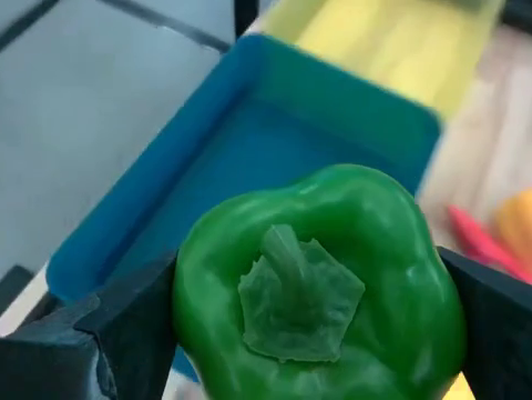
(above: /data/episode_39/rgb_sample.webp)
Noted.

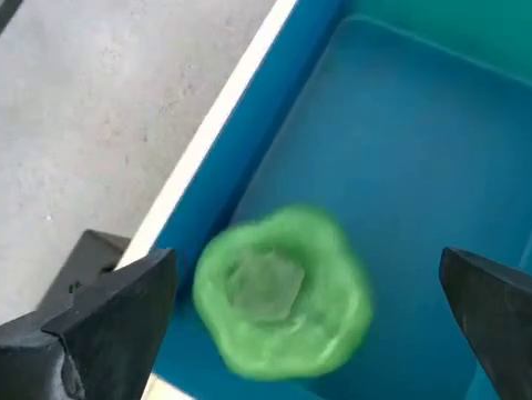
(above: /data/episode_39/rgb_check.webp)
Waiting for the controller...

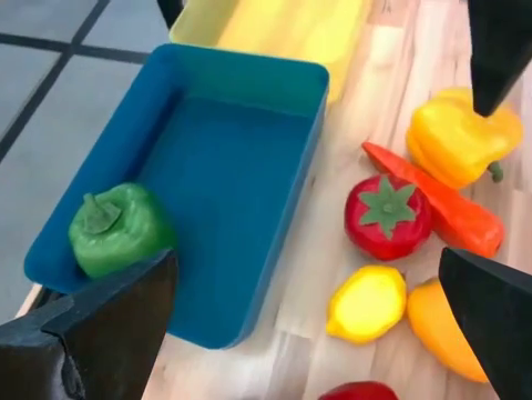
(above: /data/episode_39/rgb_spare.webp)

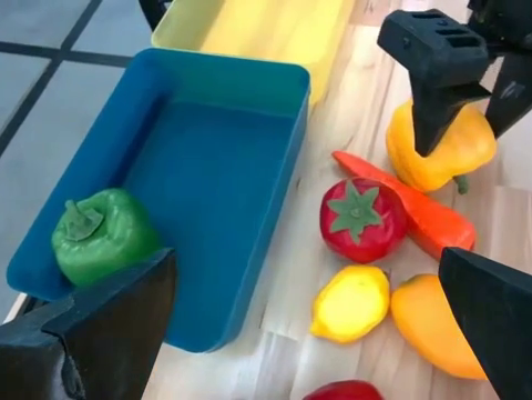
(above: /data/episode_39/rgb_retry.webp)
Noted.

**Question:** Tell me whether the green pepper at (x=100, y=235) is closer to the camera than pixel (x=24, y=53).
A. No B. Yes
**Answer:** B.

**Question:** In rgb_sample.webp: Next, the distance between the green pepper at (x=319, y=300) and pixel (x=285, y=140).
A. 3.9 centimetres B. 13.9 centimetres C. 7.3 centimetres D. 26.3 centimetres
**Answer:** D.

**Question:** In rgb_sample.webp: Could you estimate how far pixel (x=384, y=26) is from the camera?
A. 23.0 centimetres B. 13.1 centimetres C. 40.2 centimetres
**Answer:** C.

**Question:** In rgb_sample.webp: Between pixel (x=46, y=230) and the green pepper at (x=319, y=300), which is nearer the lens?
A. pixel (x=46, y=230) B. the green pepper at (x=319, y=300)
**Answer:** B.

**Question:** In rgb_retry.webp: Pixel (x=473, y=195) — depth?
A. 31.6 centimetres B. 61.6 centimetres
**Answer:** A.

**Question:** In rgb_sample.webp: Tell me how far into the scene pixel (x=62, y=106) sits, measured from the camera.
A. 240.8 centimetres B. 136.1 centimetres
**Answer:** B.

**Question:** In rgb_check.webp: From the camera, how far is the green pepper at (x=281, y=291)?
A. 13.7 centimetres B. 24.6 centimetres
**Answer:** A.

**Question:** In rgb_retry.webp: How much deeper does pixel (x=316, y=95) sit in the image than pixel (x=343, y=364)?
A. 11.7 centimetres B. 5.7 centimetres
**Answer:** A.

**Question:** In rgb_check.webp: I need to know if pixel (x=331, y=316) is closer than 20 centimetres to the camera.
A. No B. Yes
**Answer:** B.

